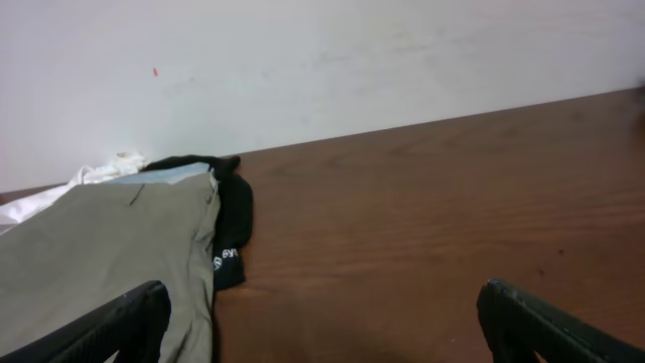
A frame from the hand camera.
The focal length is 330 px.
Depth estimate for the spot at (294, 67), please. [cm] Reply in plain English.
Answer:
The distance from the camera to the spot at (294, 67) is 55.6 centimetres.
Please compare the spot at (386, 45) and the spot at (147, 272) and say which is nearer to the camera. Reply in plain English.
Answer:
Weighing the spot at (386, 45) against the spot at (147, 272) for camera distance, the nearer is the spot at (147, 272).
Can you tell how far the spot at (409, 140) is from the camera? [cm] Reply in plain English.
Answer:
The spot at (409, 140) lies at roughly 57.8 centimetres from the camera.
